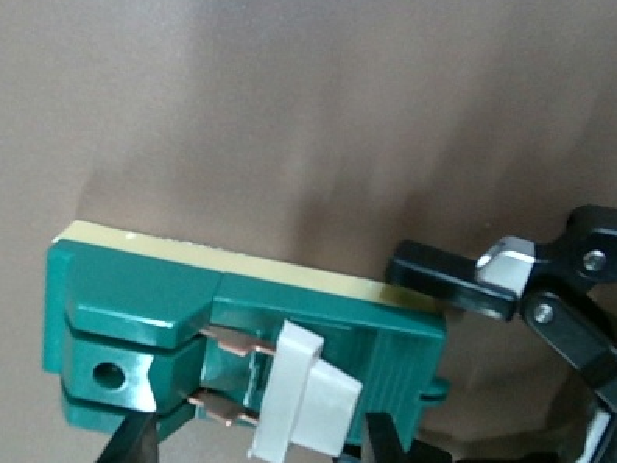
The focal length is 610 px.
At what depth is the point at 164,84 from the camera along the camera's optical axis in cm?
17.9

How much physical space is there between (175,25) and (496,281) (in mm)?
117

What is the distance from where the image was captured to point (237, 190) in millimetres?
190

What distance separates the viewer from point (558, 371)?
0.21 metres

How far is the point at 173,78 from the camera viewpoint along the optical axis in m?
0.18

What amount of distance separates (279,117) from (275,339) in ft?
0.21

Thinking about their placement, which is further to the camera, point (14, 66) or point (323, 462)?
point (323, 462)

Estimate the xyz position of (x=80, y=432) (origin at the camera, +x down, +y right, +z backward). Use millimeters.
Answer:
(76, -87, -225)

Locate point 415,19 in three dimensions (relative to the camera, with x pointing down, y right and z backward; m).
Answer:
(-0.060, 0.030, -0.171)

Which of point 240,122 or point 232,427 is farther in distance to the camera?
point 232,427

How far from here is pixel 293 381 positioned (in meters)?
0.17

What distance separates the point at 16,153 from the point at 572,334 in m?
0.17

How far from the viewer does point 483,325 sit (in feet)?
0.67

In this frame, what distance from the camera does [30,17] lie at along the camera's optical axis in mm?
174

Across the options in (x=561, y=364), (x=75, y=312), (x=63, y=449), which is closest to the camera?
(x=75, y=312)

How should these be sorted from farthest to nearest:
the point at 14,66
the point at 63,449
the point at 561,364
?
the point at 63,449
the point at 561,364
the point at 14,66

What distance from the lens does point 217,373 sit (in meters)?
0.18

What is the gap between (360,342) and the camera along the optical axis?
175 millimetres

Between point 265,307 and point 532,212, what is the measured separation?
0.09 m

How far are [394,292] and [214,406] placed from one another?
2.58 inches

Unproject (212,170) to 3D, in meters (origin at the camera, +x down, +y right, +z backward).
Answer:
(-0.019, -0.030, -0.188)

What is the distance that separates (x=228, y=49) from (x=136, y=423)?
0.11m

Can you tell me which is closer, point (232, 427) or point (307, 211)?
point (307, 211)
